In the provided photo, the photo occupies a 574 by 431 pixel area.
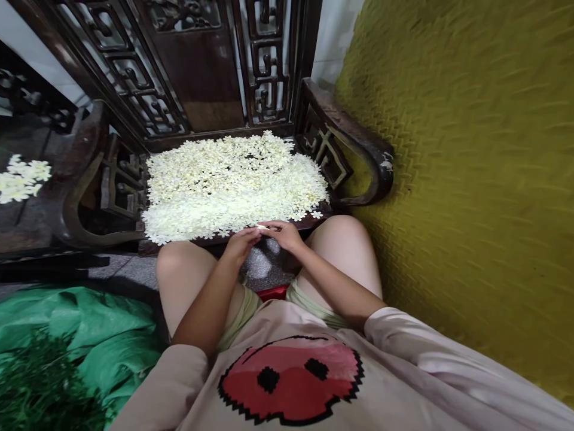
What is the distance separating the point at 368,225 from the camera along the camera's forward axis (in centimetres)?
52.6

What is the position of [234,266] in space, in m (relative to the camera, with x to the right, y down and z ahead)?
(-0.109, 0.138, 0.374)

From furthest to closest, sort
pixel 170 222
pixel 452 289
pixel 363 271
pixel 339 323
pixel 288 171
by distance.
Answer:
pixel 288 171
pixel 170 222
pixel 363 271
pixel 339 323
pixel 452 289

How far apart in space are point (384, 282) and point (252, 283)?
511 millimetres

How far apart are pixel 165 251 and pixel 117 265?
0.665 meters

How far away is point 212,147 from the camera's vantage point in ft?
2.002

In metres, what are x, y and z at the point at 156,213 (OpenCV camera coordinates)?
(-0.351, -0.009, 0.467)

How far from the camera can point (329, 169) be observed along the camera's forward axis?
57.6 centimetres

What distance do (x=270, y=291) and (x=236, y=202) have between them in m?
0.346

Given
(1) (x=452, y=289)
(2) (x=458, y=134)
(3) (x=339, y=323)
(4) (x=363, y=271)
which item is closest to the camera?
(2) (x=458, y=134)

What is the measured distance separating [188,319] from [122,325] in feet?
0.899

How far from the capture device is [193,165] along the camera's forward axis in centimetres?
59.1

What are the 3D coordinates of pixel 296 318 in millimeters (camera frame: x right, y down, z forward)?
(17, 255, 355)

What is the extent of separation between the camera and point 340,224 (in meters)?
0.463

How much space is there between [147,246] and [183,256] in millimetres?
211

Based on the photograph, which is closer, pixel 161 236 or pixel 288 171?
pixel 161 236

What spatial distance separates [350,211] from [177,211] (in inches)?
19.54

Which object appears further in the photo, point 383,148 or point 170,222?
point 170,222

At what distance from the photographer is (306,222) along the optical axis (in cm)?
57.5

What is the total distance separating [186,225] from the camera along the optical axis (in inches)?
19.12

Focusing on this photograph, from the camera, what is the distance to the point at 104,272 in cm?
74.8

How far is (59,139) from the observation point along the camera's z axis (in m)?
0.399

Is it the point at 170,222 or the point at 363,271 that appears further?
the point at 170,222
